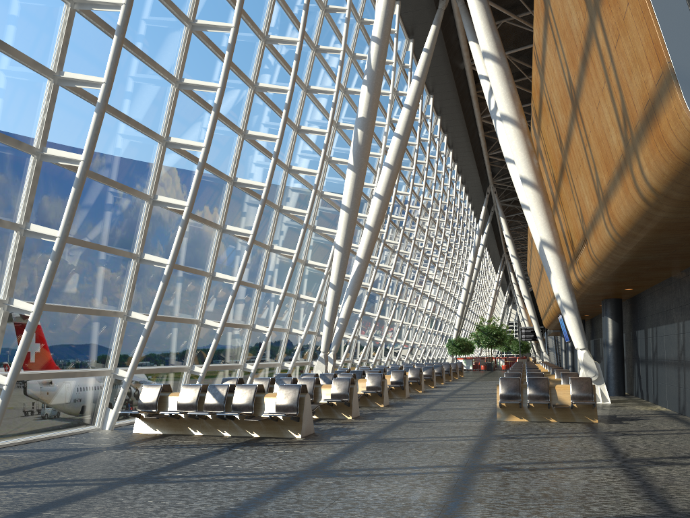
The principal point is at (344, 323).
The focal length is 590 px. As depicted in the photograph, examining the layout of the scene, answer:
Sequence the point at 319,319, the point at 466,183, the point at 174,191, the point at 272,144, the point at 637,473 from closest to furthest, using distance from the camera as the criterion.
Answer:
the point at 637,473 < the point at 174,191 < the point at 272,144 < the point at 319,319 < the point at 466,183

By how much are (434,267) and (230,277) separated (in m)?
29.4

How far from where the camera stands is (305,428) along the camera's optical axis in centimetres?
1003

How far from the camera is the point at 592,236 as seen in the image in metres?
11.5

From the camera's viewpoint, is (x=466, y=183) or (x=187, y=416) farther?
(x=466, y=183)

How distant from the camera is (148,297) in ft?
38.9

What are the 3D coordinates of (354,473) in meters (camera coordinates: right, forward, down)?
(0.11, 6.83, 1.72)

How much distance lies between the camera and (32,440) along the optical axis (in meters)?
9.69

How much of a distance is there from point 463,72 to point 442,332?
22.9m

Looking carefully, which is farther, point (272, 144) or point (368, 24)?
point (368, 24)

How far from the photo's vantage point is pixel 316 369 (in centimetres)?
1816

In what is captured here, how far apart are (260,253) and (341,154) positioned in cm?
590

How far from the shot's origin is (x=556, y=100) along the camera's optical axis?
36.5 ft

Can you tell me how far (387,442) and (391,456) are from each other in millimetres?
1345

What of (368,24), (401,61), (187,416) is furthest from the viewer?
(401,61)

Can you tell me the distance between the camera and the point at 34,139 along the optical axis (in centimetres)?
852

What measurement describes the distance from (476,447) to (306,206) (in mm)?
11477

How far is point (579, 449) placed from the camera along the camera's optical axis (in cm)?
833

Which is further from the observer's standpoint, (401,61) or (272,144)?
(401,61)

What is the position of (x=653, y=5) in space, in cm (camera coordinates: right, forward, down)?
(270, 520, -278)

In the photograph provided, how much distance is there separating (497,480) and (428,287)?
116 feet

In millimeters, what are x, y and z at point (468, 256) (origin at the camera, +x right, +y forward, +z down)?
(11969, 57506, -6472)

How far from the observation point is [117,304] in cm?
1103
